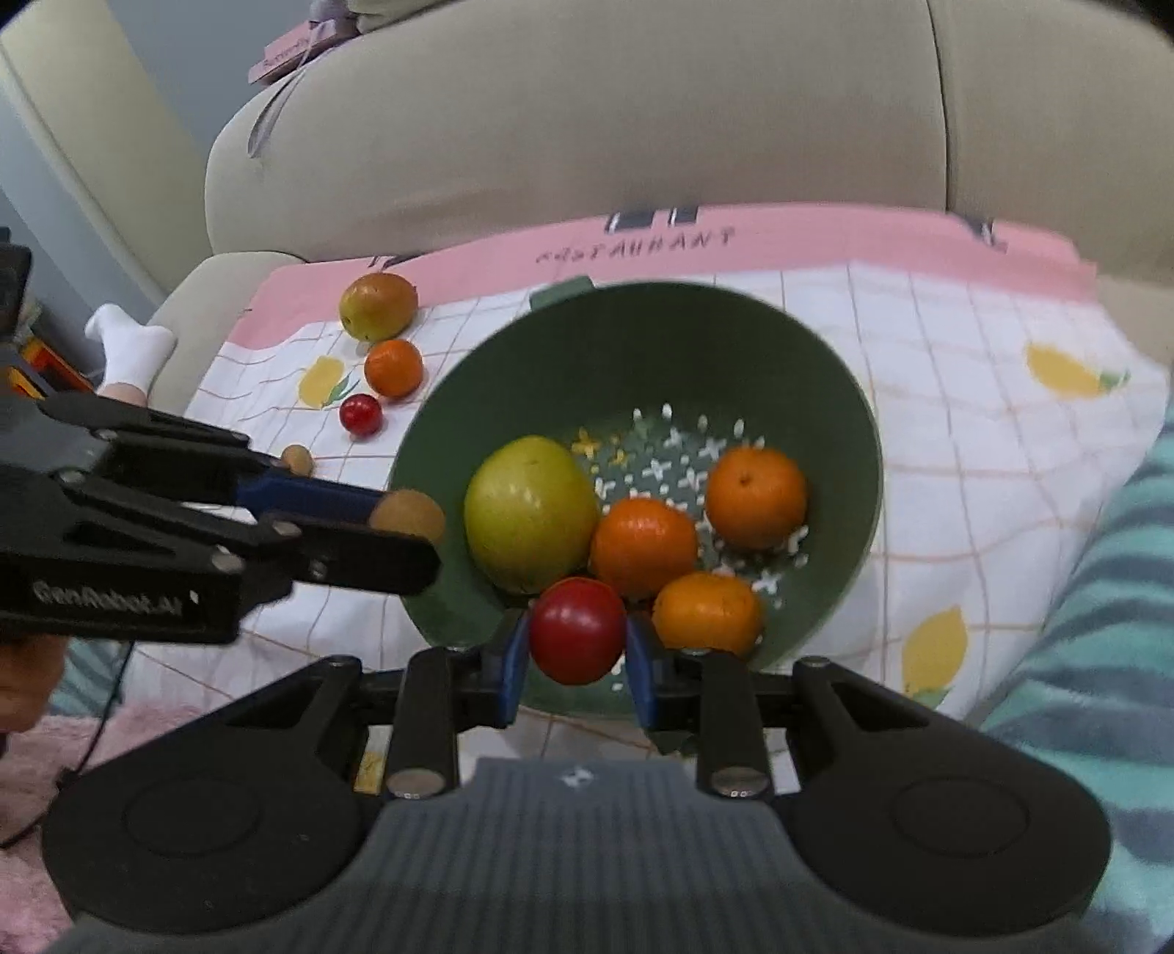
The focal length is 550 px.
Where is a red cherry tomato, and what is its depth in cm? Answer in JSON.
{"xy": [577, 630], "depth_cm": 14.1}
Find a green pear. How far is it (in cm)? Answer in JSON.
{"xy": [529, 514], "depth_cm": 23.3}
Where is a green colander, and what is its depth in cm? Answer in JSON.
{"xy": [843, 382], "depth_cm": 19.9}
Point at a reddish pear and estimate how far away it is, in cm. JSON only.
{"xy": [378, 307], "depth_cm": 42.0}
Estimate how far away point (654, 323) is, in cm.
26.6
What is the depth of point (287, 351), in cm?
50.5
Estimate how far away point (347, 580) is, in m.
0.132
